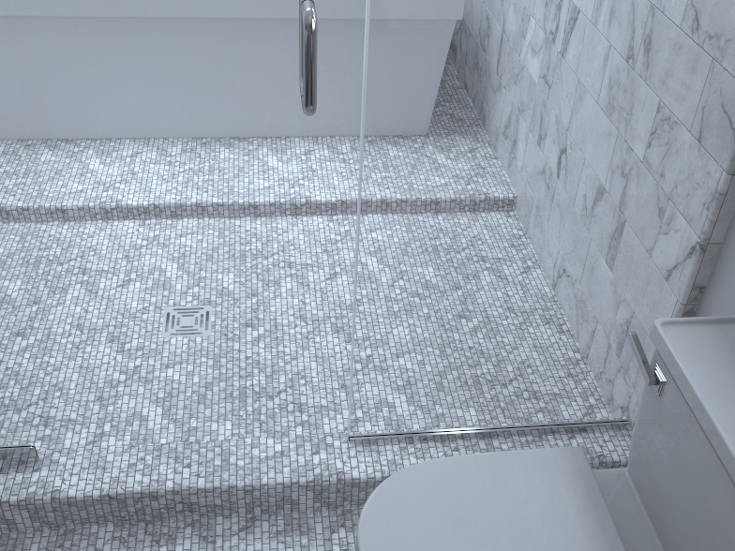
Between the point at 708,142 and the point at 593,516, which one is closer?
the point at 593,516

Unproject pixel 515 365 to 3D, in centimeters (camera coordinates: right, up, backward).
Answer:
(71, -44, -400)

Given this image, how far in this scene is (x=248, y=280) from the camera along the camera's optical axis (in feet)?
12.1

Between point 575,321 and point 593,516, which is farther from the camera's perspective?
point 575,321

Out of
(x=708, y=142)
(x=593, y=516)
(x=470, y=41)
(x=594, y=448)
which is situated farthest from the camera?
(x=470, y=41)

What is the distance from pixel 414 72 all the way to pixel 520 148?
71 centimetres

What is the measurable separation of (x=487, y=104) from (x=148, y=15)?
1.92 metres

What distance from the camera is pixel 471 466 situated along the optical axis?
150 centimetres

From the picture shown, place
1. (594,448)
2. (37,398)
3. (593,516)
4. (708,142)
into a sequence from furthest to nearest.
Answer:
(708,142) → (37,398) → (594,448) → (593,516)

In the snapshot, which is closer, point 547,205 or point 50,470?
point 50,470

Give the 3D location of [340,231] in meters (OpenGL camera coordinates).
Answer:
(-0.13, 0.21, -4.04)

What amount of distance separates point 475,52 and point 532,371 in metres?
2.03

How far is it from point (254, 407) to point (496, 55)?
255 centimetres

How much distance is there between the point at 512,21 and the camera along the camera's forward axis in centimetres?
464

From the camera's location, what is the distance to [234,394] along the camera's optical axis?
3.38 meters

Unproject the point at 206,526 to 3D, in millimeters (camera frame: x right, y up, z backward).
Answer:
(-371, -579, -1909)

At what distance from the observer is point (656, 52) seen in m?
4.00

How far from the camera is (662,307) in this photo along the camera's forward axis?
157 inches

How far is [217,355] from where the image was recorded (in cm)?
344

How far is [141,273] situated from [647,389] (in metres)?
2.64

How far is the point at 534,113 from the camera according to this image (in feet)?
14.5

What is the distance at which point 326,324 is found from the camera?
3659mm

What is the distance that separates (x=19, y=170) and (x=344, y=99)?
167cm
